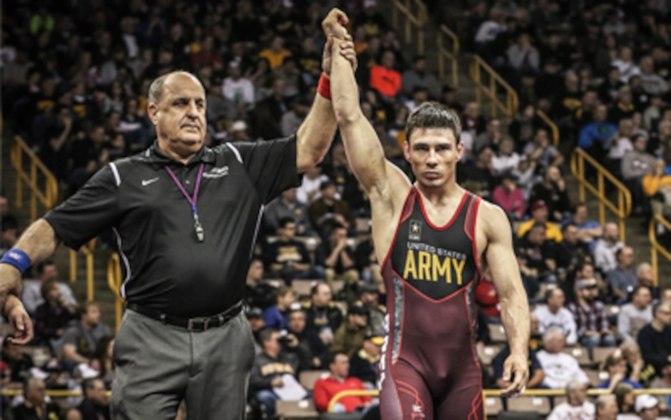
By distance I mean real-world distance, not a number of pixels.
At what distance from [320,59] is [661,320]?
8114 mm

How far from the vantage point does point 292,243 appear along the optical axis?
1391 centimetres

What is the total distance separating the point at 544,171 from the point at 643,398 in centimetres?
618

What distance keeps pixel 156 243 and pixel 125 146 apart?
10352mm

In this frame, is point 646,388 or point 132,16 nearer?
point 646,388

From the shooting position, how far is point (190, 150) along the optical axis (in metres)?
5.39

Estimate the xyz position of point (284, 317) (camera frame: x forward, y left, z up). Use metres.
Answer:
(12.26, 0.58, -1.22)

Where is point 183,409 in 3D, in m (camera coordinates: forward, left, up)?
(10.37, 1.46, -1.91)

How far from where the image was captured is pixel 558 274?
1450 centimetres

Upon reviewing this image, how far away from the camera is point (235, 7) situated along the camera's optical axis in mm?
19766

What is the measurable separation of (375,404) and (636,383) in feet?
11.2

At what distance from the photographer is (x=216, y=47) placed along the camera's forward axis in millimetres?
18141

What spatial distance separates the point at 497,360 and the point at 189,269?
7195mm

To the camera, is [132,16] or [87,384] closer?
[87,384]

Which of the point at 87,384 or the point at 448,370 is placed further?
the point at 87,384

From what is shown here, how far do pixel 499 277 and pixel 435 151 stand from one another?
0.73m

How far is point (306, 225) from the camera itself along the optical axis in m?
14.7

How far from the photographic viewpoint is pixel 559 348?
40.4 ft

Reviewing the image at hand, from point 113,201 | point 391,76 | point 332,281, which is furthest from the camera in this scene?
point 391,76

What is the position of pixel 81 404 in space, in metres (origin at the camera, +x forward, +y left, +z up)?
(10.52, 2.47, -1.90)

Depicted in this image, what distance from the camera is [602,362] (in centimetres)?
1277

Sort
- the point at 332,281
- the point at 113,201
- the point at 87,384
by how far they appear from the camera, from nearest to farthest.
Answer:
the point at 113,201 < the point at 87,384 < the point at 332,281

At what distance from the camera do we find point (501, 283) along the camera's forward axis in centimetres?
559
